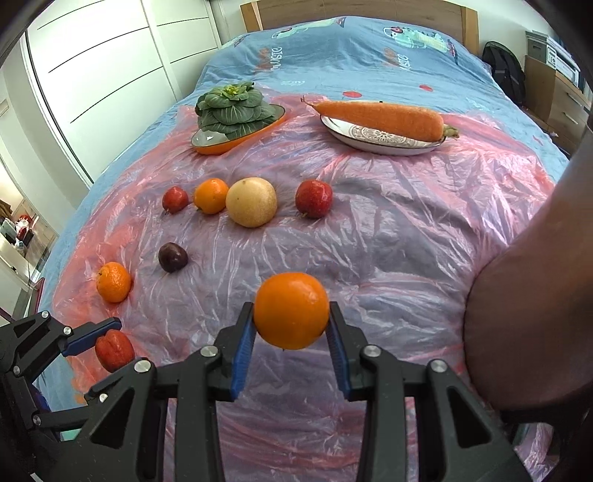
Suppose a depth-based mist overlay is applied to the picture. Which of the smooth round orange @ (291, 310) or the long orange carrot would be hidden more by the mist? the long orange carrot
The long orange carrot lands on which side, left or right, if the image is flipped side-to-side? left
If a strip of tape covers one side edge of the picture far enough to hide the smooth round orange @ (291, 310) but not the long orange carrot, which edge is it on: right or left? left
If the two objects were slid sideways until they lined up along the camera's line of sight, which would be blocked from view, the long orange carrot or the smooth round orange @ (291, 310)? the long orange carrot
